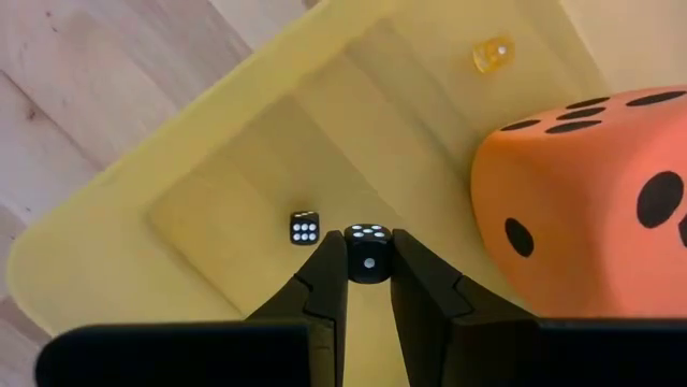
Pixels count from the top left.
For the orange die at x=590, y=199 and the yellow bin at x=128, y=204, which is farther from the camera? yellow bin
Report the depth value at the small black die at x=368, y=255. (Unit: centimeters) Number only. 10.0
Say how far the small black die at x=368, y=255 is from the surface at x=561, y=242. (Unit: centimeters) Number only. 7.3
